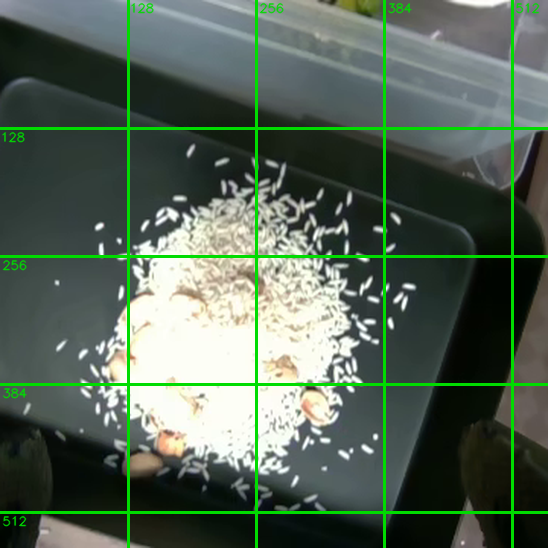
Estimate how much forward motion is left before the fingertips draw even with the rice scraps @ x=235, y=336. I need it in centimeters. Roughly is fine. 13
